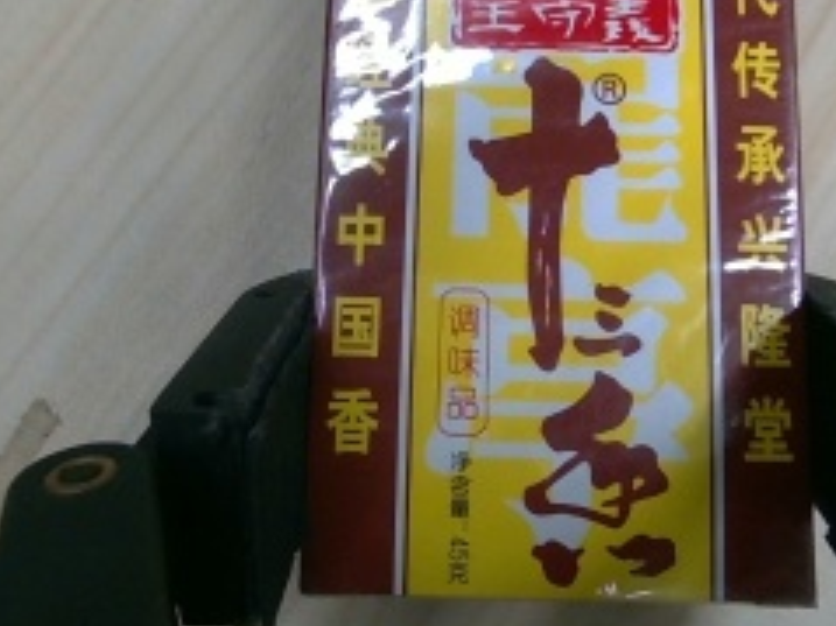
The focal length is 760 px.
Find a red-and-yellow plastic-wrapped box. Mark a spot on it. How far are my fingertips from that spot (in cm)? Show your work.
Where the fingertips would meet: at (547, 327), depth ~ 11.4 cm
Red-and-yellow plastic-wrapped box: at (557, 438), depth ~ 7.8 cm
Ahead = object depth - fingertip depth = 7.8 - 11.4 = -3.6 cm
Right of the fingertips ~ -0.2 cm
Down from the fingertips ~ 0.9 cm
Distance = sqrt(ahead**2 + right**2 + down**2) = sqrt((-3.6)**2 + (-0.2)**2 + 0.9**2) = 3.7 cm
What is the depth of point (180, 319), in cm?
12.3
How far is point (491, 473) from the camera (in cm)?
7.8
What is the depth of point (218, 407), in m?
0.064
